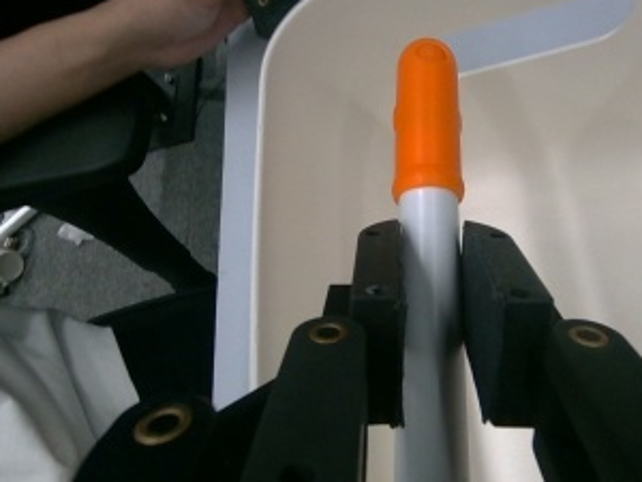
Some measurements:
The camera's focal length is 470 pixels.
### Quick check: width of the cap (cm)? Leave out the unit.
1.7

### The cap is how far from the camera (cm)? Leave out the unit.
11.5

